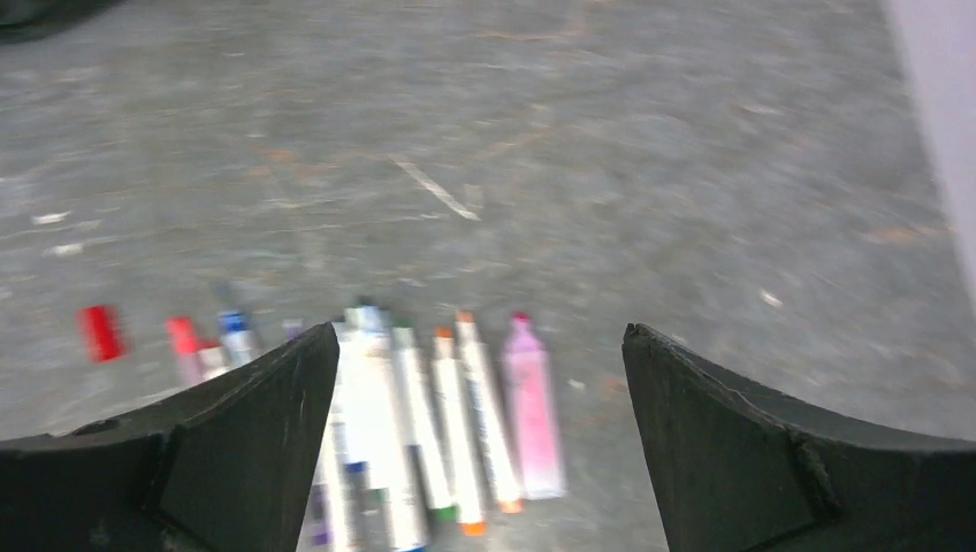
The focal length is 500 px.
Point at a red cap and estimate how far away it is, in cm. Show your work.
Pixel: (181, 327)
Opposite edges: (176, 317), (188, 353)
Apparent span = √((188 - 176)² + (353 - 317)²) = 38 px
Physical span ≈ 2.3 cm
Distance from the camera = focal length · physical span / apparent span = 500 · 2.3 / 38 = 30.3 cm
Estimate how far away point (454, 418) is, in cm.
27.2
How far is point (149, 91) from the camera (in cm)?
32.9
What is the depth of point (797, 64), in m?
0.39
